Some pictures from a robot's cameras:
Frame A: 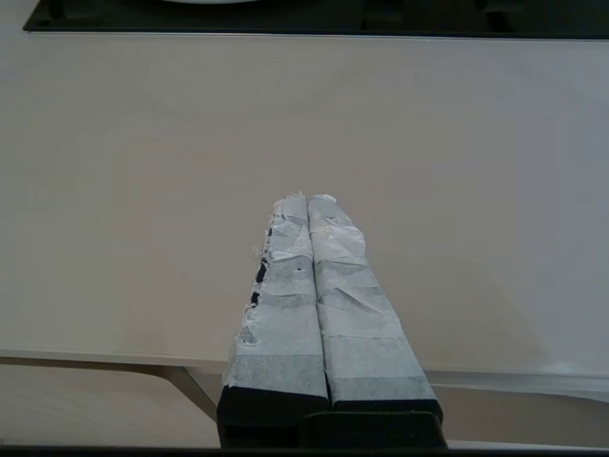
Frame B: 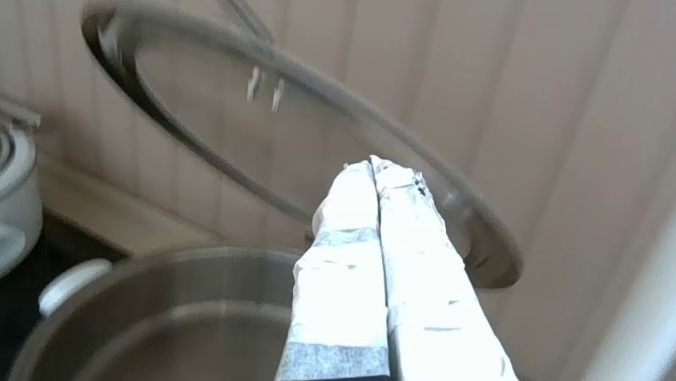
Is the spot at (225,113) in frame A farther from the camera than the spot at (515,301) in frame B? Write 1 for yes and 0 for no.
0

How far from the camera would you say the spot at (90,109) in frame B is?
737 millimetres

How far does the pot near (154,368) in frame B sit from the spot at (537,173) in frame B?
399 millimetres

